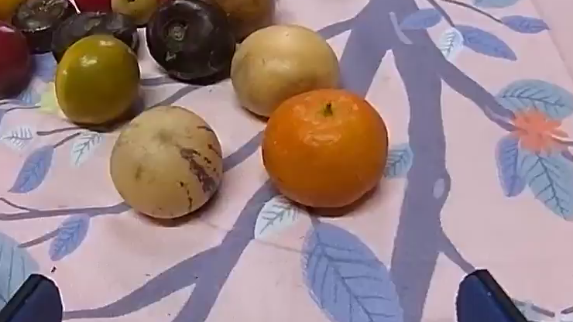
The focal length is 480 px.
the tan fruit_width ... 0.040 meters.
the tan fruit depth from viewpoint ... 0.156 meters.
